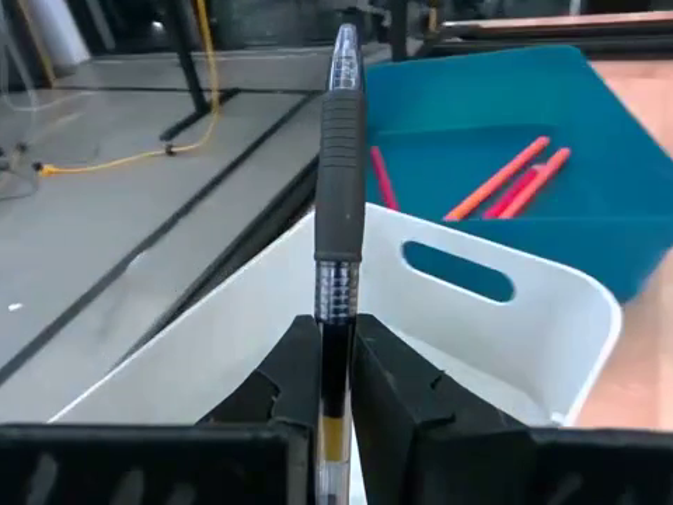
**Question:** checking depth order, the white bin at pixel <523, 348> or the dark grip sleeve nearer the camera?
**Answer:** dark grip sleeve

**Question:** what is distance of the blue bin at pixel <461, 110> to the camera
Use cm. Number only.
**Answer:** 42.9

**Question:** How long is the dark grip sleeve physically, in cm? Number only.
**Answer:** 3.5

**Question:** Estimate how far the blue bin at pixel <461, 110> lies from the dark grip sleeve at pixel <342, 133> in the physical scene. Use cm. Number only.
**Answer:** 38.6

